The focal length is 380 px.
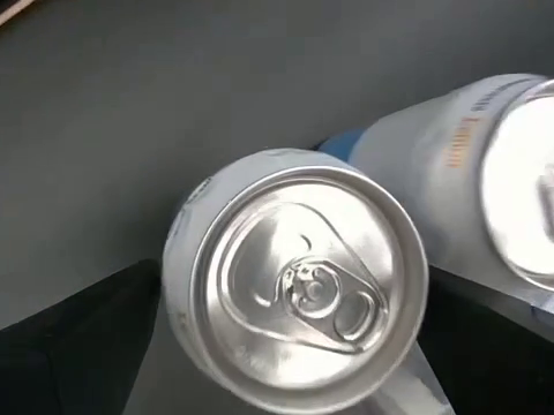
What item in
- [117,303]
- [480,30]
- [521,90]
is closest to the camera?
[117,303]

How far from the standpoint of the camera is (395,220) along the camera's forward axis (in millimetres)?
85

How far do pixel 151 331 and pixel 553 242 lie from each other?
106mm

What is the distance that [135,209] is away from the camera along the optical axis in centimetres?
18.6

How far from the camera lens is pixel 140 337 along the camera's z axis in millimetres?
89

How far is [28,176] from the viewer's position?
0.172 metres

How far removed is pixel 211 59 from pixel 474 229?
0.497ft

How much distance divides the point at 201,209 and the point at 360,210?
35 millimetres

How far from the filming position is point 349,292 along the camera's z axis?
85mm

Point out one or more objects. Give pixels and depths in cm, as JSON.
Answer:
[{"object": "can", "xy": [296, 277], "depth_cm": 8.2}]

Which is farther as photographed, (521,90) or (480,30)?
(480,30)

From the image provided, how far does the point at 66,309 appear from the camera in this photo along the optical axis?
0.228 feet

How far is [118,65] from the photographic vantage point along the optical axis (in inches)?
7.14

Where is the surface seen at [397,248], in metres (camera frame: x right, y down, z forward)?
(0.027, 0.009, 0.087)

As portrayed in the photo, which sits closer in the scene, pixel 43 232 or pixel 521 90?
pixel 521 90

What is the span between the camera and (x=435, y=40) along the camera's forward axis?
0.227 metres

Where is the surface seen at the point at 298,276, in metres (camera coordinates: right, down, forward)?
(0.005, 0.015, 0.082)
